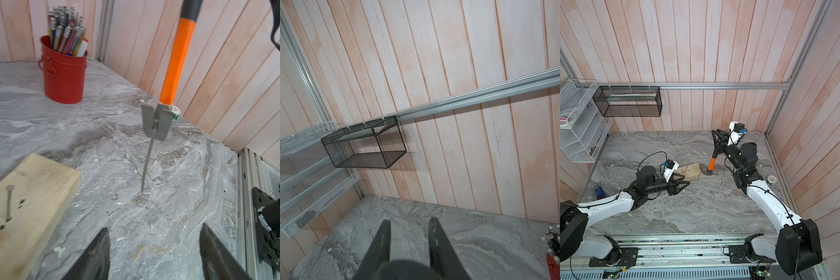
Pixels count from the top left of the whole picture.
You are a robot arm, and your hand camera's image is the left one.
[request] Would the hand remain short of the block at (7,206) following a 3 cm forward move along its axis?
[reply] yes
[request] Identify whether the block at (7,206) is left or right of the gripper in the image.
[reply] left
